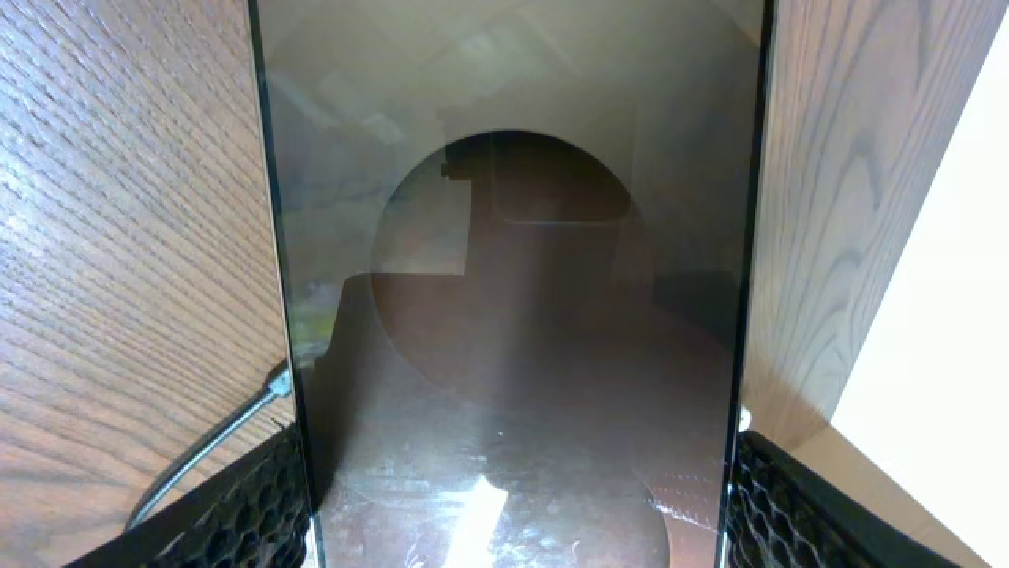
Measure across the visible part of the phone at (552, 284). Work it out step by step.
Actual size: about 8.0 cm
Opposite edges: (282, 284), (748, 284)
Apparent size = 748 - 282 = 466 px
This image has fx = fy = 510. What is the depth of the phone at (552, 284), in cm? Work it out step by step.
Depth = focal length * actual size / apparent size = 510 * 8.0 / 466 = 8.8 cm
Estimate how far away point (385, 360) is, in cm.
9.1
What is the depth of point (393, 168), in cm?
8.4
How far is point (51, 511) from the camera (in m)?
0.209
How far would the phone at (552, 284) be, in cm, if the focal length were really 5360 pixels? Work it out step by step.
Depth = focal length * actual size / apparent size = 5360 * 8.0 / 466 = 92.0 cm
